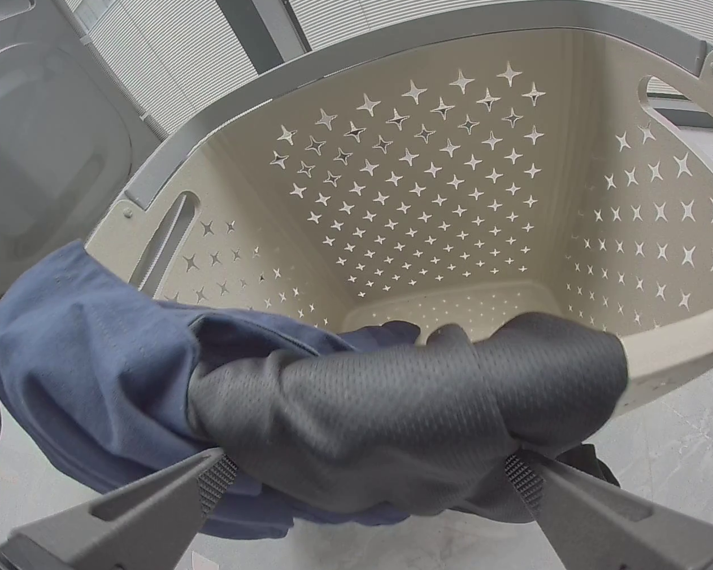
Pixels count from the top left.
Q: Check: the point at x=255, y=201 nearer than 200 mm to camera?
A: no
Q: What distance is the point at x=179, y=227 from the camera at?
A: about 219 mm
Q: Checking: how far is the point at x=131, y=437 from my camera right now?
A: about 74 mm
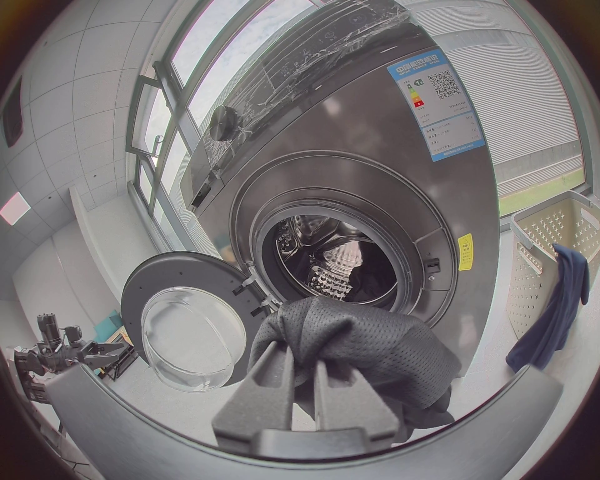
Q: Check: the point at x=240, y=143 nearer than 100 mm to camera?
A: no
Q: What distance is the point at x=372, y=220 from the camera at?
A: about 201 mm
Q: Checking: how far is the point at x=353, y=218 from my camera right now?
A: about 209 mm
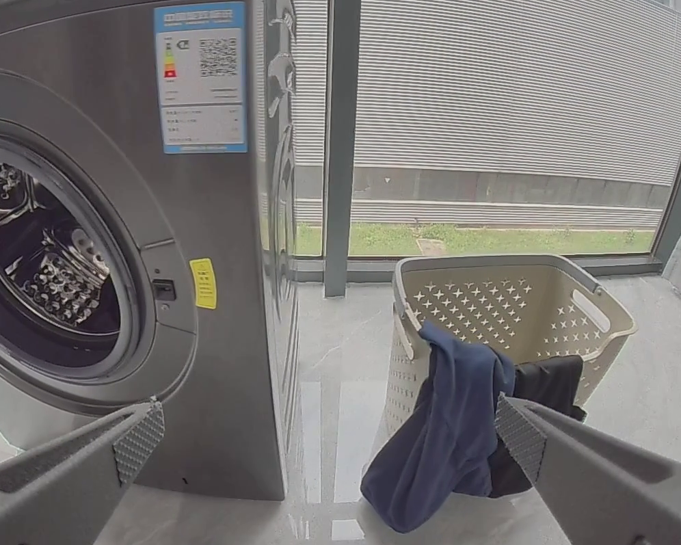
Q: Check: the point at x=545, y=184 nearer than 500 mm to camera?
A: no
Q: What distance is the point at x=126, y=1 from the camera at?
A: about 180 mm
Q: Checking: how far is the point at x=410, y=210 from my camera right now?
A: about 1151 mm
